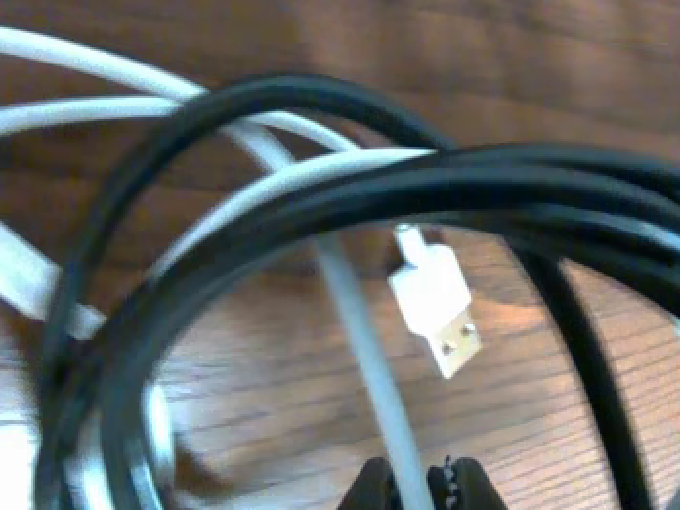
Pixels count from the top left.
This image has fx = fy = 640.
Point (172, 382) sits 11.5 centimeters from the camera.
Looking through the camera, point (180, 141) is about 10.1 centimeters away.
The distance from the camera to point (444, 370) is 13.3 centimeters.
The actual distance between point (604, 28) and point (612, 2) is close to 0.6 centimeters.
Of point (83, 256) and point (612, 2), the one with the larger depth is point (612, 2).
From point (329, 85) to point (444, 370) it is 6.3 centimeters.
